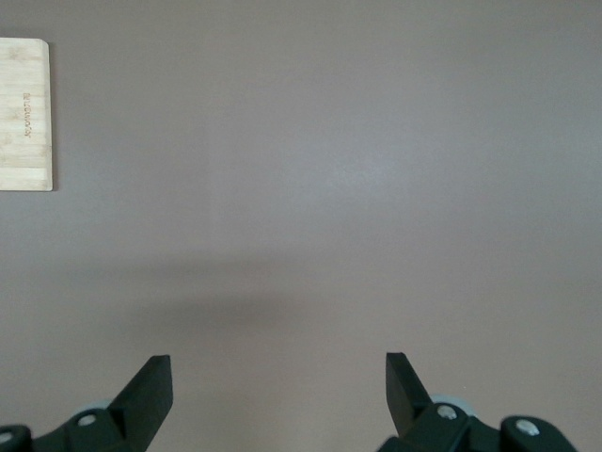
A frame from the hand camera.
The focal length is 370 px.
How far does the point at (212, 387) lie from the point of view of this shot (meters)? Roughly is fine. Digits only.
0.61
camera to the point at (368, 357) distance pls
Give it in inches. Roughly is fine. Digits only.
24
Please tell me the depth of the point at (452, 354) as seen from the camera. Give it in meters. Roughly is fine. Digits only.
0.62
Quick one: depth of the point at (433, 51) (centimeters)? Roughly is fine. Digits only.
59
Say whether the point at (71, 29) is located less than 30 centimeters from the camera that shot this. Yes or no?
No
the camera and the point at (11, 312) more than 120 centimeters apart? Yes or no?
No
